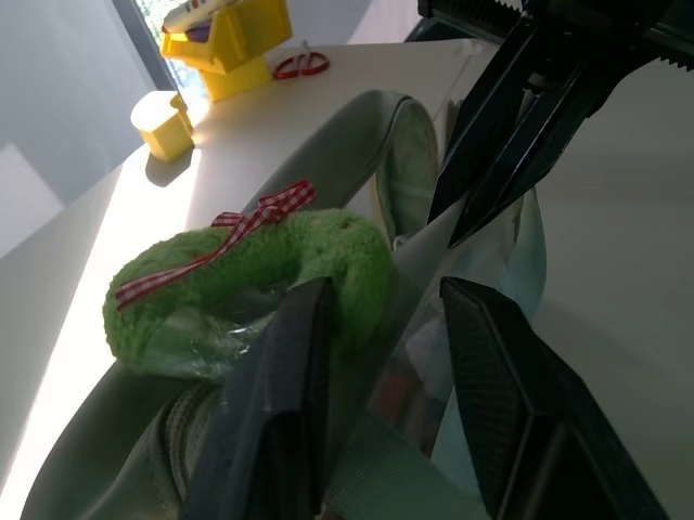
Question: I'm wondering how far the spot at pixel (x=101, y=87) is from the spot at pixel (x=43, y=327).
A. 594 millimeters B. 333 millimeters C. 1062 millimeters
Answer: A

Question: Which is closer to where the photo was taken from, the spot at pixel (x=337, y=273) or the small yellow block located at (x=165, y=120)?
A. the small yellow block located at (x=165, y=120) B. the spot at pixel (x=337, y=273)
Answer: B

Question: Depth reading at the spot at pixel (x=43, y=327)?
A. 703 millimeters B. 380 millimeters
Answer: B

